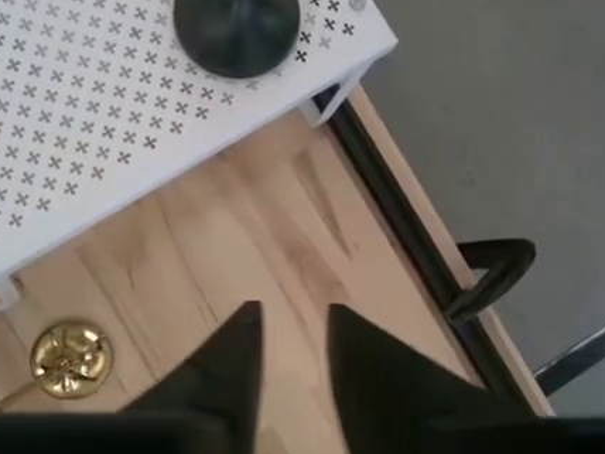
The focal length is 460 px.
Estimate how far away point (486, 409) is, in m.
0.06
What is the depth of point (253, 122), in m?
0.25
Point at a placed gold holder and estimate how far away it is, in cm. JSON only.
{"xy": [71, 358], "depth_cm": 37.9}
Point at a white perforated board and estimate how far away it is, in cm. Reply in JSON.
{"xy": [7, 105], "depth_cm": 23.9}
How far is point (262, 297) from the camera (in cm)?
40.4
